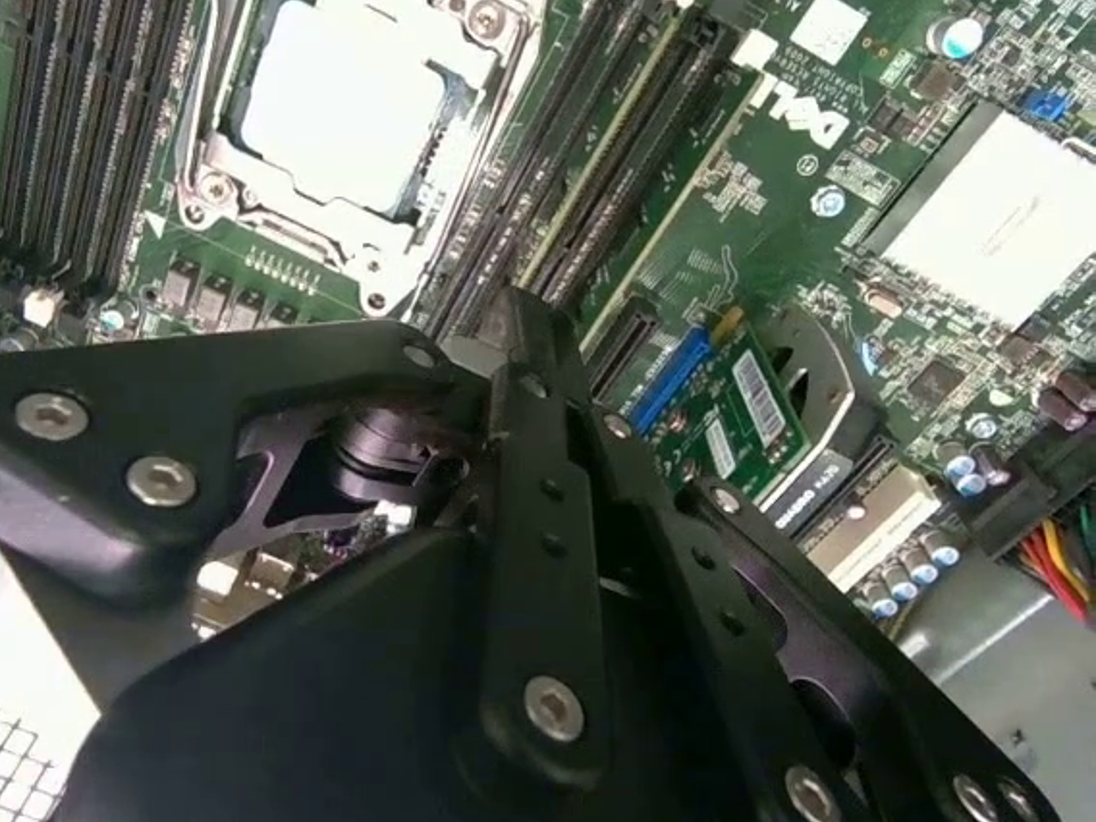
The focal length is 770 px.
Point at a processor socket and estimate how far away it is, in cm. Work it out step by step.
Location: (359, 74)
Edge pixels: (190, 80), (493, 143)
Span in pixels = sqrt((493 - 190)**2 + (143 - 80)**2) = 309 px
True span ~ 7.8 cm
Distance from the camera = focal length * true span / span in pixels = 770 * 7.8 / 309 = 19.4 cm
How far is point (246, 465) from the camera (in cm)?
9.6
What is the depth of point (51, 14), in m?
0.188
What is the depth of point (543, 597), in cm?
7.5
